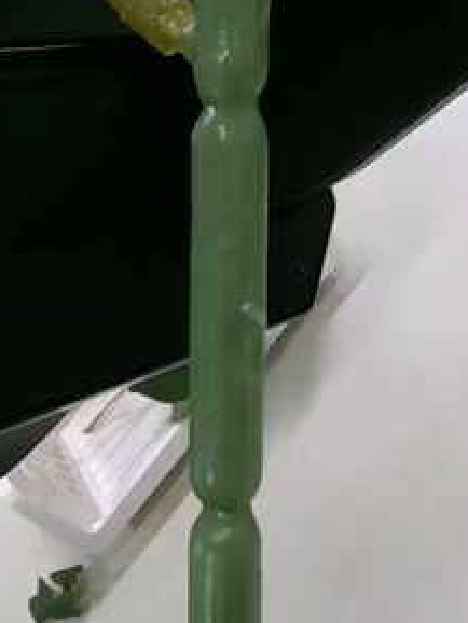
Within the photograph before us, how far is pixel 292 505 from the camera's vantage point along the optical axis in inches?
25.81

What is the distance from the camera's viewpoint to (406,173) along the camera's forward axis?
80.2cm

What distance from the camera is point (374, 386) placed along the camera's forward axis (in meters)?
0.666

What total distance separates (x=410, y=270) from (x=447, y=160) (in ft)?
0.396

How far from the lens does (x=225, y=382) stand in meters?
0.073

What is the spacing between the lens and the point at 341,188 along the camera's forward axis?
870 millimetres

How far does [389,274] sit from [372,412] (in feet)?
0.454

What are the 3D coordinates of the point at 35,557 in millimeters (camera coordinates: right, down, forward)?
(-208, 258, 877)

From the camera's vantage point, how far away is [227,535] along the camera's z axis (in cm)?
7.4

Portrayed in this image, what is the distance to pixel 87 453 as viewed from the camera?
895mm

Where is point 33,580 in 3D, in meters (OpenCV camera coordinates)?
(-0.205, 0.275, 0.853)

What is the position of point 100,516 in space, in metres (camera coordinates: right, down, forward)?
(-0.128, 0.195, 0.801)

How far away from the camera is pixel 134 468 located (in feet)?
2.675

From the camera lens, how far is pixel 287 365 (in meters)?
0.760
